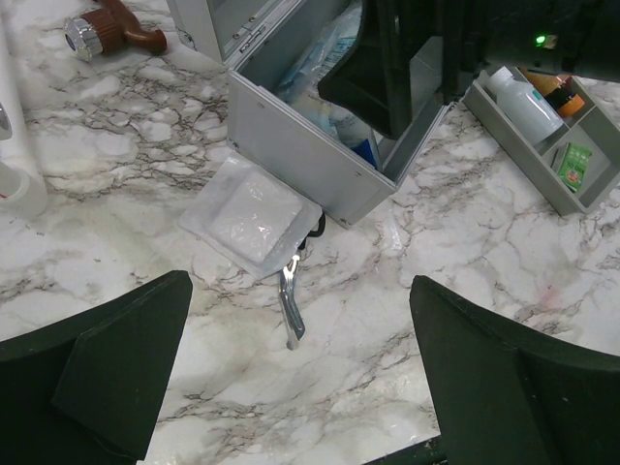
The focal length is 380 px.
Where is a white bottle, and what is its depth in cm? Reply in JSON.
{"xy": [521, 102], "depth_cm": 44.9}
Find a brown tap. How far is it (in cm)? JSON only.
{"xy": [110, 28], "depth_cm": 36.6}
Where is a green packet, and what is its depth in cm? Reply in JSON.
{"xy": [572, 162], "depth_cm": 46.8}
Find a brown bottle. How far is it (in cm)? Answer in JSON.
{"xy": [554, 87], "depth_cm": 47.0}
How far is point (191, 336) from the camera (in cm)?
34.4
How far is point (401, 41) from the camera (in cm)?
18.8
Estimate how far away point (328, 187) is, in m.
0.352
